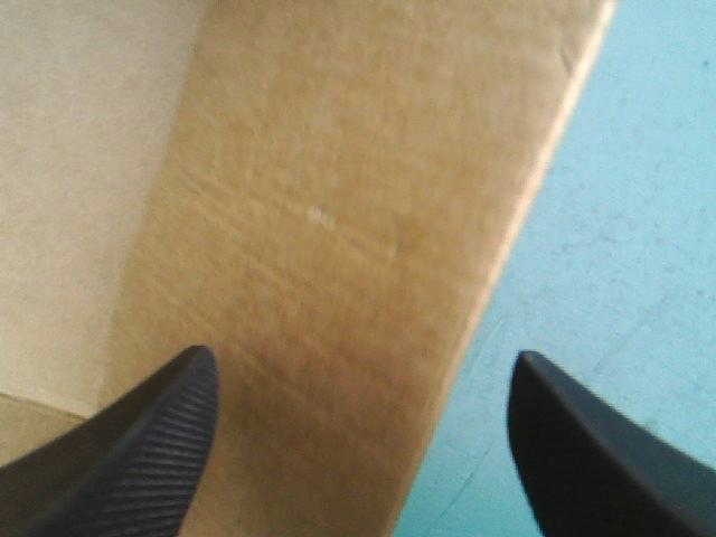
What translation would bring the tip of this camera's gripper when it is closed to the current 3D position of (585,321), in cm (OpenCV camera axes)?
(8.8, -0.1, 9.5)

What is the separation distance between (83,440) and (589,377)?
0.628 feet

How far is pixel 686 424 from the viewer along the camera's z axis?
0.22 meters

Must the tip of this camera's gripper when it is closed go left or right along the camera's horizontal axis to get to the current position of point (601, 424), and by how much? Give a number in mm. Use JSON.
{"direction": "right", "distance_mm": 37}

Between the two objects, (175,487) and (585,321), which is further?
(585,321)

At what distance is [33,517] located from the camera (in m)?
0.06

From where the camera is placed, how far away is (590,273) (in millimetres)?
216

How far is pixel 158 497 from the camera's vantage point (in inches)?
3.62

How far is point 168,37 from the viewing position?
0.691ft

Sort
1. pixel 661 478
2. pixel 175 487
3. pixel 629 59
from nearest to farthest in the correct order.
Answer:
pixel 661 478 < pixel 175 487 < pixel 629 59

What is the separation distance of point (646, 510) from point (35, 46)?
0.24 m

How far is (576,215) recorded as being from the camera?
0.21 metres

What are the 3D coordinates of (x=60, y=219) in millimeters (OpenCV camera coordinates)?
(-115, -9, 216)

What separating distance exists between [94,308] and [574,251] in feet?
0.62

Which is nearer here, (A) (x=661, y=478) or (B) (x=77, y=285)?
(A) (x=661, y=478)

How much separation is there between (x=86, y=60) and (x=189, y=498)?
173mm

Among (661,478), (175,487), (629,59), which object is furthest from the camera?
(629,59)

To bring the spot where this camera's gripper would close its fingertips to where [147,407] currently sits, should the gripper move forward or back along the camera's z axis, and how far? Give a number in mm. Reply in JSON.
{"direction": "back", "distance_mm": 32}

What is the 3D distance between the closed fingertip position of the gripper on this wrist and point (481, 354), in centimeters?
10.8

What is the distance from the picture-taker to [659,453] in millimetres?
80

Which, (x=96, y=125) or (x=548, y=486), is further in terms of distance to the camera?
(x=96, y=125)

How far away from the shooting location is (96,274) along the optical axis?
0.714ft

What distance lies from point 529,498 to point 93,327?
0.18 meters

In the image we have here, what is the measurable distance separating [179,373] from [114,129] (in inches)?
5.63

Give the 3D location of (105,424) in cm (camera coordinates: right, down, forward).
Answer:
(-3.9, 2.8, 8.6)

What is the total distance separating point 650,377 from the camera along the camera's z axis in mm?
218

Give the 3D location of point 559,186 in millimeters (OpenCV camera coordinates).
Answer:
(78, -22, 214)
